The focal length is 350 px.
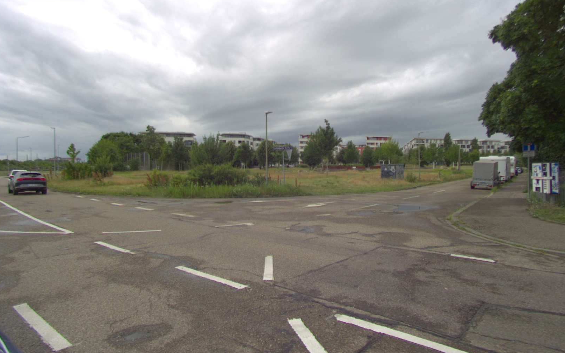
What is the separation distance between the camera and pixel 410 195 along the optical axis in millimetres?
20917

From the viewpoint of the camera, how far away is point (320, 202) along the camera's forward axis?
16471mm

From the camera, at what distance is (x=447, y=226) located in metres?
9.40

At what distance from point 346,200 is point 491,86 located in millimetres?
7727

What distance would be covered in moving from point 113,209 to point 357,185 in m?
21.1

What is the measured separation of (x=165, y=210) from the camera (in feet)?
46.1

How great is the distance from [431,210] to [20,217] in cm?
1455

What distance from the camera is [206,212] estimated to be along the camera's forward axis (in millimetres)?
13136

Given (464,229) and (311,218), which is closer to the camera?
(464,229)

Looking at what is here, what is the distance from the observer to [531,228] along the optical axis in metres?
8.42

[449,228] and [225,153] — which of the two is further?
[225,153]

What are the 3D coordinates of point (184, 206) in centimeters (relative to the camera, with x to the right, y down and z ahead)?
(-449, 130, 1590)

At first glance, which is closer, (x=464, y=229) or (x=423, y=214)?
(x=464, y=229)

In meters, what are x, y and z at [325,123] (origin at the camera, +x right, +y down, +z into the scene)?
(5.11, -6.18, 41.37)

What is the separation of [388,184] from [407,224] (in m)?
20.6

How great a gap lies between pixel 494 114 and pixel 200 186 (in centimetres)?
1660

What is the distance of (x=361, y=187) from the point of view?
2866 cm

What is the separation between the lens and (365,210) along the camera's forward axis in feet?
42.1

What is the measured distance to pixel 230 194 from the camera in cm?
2097

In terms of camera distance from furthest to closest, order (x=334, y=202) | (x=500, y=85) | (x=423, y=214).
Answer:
(x=334, y=202) → (x=500, y=85) → (x=423, y=214)

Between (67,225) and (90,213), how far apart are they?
11.8ft

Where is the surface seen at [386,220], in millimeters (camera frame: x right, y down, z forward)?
(3197, 1301, 10786)

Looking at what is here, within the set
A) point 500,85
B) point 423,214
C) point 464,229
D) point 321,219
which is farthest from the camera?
point 500,85
